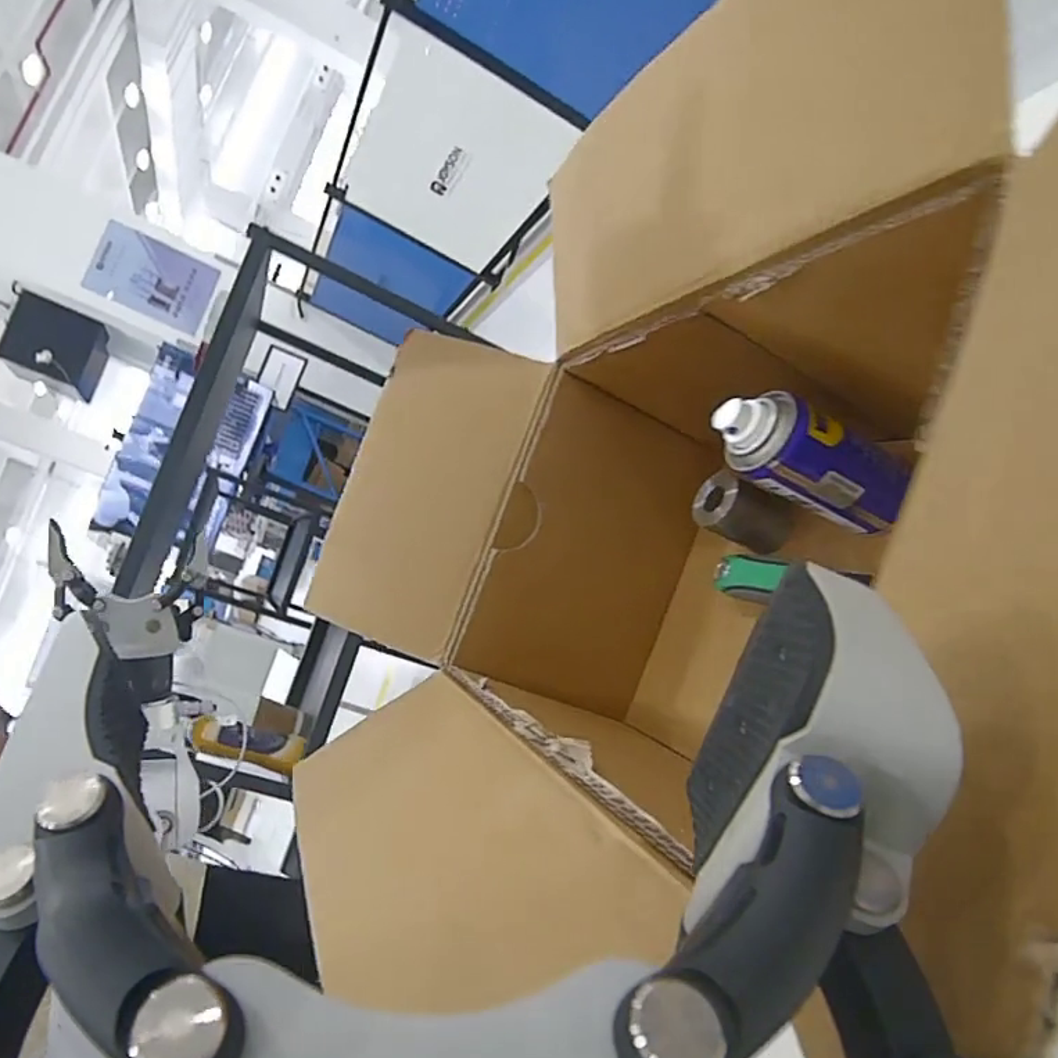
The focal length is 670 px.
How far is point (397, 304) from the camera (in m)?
1.11
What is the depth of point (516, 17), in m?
2.42
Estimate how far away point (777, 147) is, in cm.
26.4
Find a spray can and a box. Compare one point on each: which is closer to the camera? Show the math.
Spray can: at (779, 444), depth: about 32.7 cm
Box: at (804, 205), depth: about 25.5 cm
Compare the depths: 25.5 < 32.7
Answer: box
